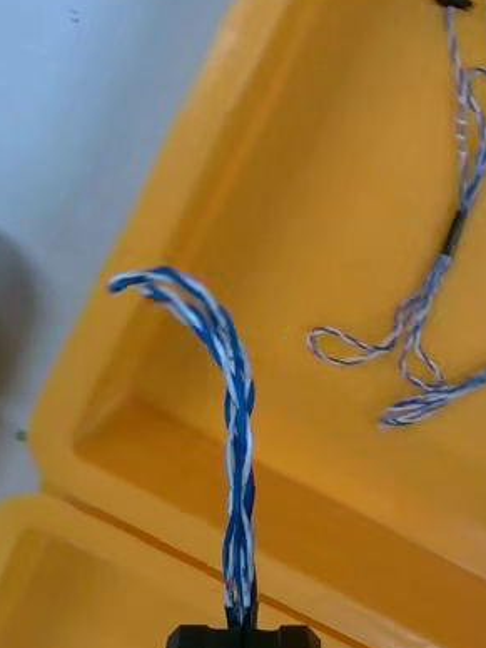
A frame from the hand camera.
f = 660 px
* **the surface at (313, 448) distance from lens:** 30.2cm
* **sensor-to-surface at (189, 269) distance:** 29.0cm
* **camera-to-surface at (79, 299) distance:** 30.0cm
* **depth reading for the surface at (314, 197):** 27.9cm
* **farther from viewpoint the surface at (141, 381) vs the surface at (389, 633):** The surface at (141, 381)
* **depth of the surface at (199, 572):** 24.8cm
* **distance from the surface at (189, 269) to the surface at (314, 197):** 6.2cm
